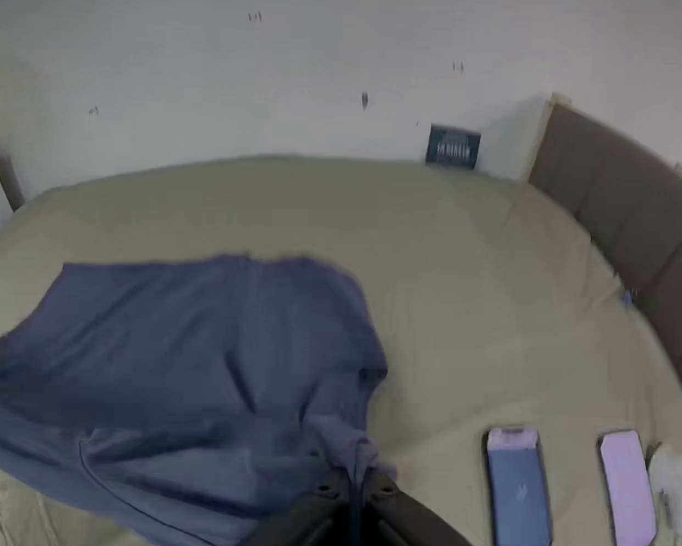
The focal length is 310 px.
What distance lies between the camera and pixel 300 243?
560mm

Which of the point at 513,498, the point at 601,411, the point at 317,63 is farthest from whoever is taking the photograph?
the point at 317,63

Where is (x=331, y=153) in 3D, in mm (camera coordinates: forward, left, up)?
(1027, 37, 408)

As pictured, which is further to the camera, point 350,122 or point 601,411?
point 350,122

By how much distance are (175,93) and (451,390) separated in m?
1.152

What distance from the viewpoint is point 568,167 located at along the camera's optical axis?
2.333ft

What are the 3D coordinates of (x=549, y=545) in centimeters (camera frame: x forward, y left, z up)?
(18.6, -21.9, -27.2)

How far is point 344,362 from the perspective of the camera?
33.8 centimetres

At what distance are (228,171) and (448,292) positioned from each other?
73.0cm

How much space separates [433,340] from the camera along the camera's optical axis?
0.397 meters

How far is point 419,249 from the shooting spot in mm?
554

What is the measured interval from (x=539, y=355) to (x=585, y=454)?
156 millimetres

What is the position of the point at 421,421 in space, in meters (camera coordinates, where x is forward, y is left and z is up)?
(0.312, -0.090, -0.163)

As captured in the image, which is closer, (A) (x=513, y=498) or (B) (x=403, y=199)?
(A) (x=513, y=498)

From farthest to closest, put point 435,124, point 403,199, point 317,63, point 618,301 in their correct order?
point 435,124
point 317,63
point 403,199
point 618,301

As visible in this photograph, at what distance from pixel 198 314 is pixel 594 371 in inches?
22.69

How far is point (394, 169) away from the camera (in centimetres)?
90.5

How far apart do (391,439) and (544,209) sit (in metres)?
0.744

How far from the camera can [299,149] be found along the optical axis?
101.8 cm

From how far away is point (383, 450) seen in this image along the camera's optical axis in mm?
286

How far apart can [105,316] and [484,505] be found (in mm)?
603

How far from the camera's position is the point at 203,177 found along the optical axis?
2.784 feet

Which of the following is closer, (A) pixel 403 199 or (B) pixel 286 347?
(B) pixel 286 347
